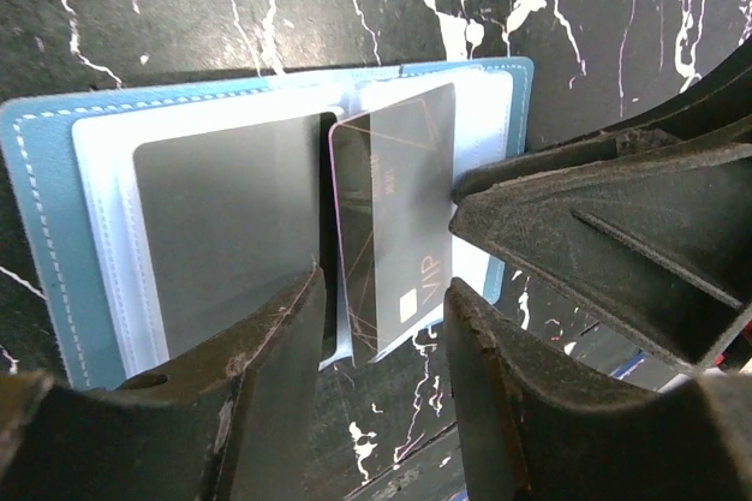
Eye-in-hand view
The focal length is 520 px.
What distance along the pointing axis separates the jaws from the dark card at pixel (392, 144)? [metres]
0.031 m along the approach axis.
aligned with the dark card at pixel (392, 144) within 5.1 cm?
Yes.
